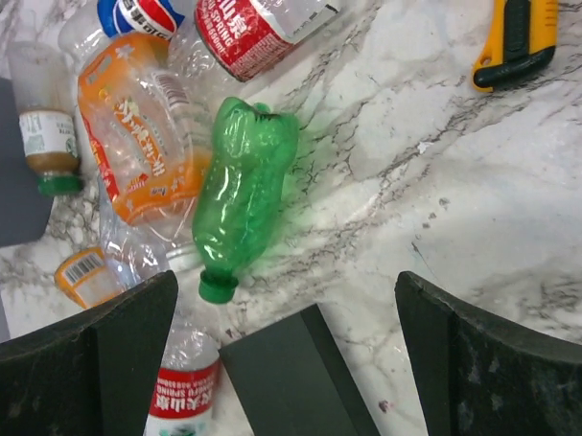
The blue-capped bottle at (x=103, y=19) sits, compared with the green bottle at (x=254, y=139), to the left in the photo.
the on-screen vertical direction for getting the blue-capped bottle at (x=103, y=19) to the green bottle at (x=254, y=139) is down
